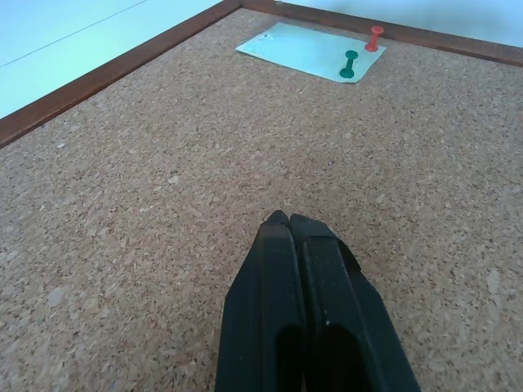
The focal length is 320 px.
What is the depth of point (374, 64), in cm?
17.6
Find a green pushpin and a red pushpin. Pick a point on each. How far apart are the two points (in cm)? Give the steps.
Green pushpin: pixel (350, 66), depth ~ 16.7 cm
Red pushpin: pixel (374, 38), depth ~ 18.4 cm
Offset across the image ~ 3.0 cm
Depth offset = 18.4 - 16.7 = 1.7 cm
Distance = sqrt(offset across the image**2 + depth offset**2) = sqrt(3.0**2 + 1.7**2) = 3.4 cm
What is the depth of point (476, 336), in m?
0.084
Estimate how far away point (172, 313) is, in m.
0.090
